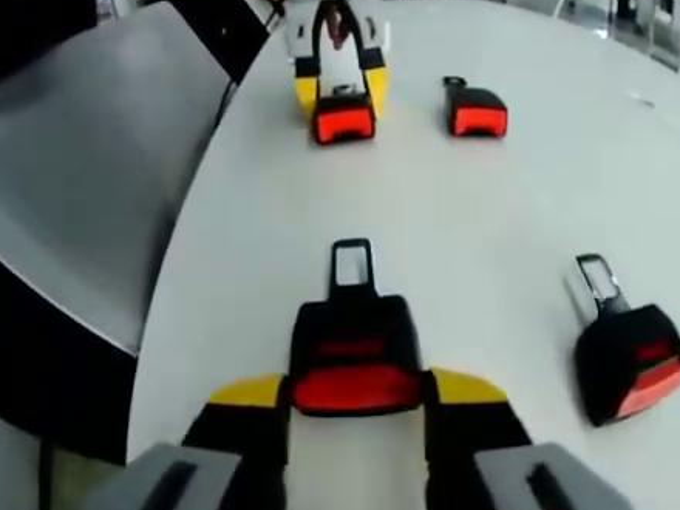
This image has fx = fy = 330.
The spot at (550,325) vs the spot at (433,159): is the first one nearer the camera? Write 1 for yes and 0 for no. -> 1
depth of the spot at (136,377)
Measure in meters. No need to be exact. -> The depth is 0.14 metres.
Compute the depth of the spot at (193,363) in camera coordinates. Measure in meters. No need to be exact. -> Around 0.15 metres.
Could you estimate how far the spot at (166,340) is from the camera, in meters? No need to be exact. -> 0.16 metres from the camera.
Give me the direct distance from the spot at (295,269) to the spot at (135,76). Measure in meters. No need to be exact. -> Roughly 0.28 metres in a straight line.
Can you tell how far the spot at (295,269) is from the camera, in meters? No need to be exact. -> Depth: 0.18 metres.
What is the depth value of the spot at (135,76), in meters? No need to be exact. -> Roughly 0.25 metres from the viewpoint.
